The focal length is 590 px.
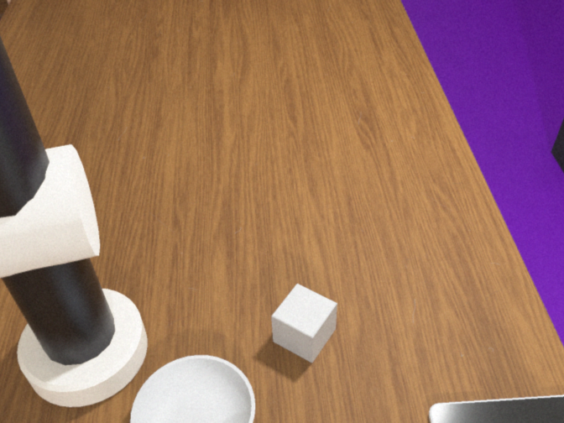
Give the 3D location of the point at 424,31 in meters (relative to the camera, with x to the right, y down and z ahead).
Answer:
(0.602, -0.762, 2.495)

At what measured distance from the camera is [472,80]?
2226 mm

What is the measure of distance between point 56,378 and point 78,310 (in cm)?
7.8

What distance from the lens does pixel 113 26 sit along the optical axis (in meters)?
1.016

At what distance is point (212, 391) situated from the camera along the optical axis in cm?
53.3

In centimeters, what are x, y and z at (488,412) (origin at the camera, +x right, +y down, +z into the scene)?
(17.8, 17.3, 50.6)

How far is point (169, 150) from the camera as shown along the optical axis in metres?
0.780

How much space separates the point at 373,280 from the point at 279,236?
119mm

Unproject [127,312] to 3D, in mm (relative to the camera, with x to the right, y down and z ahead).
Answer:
(-144, 94, 559)

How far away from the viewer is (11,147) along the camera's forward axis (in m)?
0.368

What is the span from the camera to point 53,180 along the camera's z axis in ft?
1.320

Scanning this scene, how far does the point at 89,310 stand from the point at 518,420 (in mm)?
372

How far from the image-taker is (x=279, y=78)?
89.2cm

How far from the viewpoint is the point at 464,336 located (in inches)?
22.40

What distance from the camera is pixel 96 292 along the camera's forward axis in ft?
1.630

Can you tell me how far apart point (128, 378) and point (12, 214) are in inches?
8.35

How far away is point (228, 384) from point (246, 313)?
85 millimetres

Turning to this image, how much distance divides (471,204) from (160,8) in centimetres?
66.7
